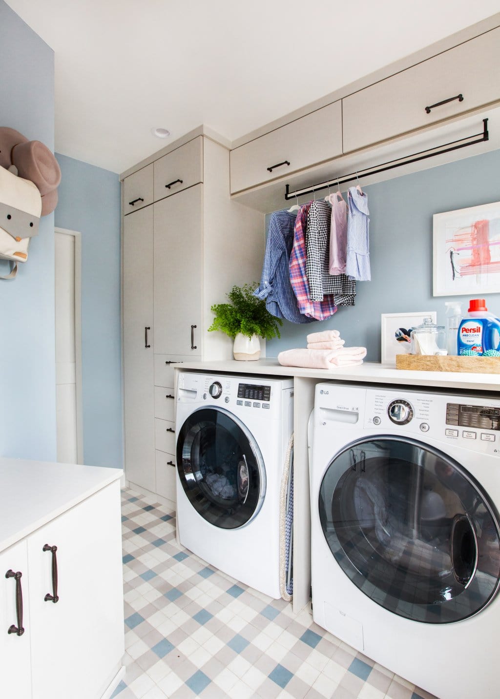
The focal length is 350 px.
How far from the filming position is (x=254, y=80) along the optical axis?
1.74 m

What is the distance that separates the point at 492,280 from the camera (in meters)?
1.67

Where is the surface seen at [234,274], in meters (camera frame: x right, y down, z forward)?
(-0.10, -0.50, 2.35)

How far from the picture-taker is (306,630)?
1.42 meters

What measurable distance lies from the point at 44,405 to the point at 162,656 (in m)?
1.07

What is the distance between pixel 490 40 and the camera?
136 centimetres

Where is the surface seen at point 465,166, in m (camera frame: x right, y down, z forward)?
(1.07, -0.91, 1.75)

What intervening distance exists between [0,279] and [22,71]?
0.86 meters

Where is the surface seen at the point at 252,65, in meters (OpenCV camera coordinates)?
(0.01, -1.32, 1.64)

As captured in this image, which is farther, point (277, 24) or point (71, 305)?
point (71, 305)

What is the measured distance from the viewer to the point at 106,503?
1.07 m

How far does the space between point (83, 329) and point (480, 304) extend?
2.42m

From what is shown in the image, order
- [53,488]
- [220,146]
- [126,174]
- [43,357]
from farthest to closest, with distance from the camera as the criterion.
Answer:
[126,174] > [220,146] > [43,357] > [53,488]

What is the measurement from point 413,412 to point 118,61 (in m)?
1.97

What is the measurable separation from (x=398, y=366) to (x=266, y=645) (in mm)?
1219

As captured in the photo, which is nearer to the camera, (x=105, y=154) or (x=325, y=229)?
(x=325, y=229)

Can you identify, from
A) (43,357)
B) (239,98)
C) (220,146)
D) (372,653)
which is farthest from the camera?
(220,146)

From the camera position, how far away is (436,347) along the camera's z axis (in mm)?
1633

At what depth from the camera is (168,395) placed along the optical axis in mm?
2387

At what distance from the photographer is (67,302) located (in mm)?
2525

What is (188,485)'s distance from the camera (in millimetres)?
1825

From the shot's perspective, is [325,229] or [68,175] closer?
[325,229]

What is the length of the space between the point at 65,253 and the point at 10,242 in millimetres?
1355
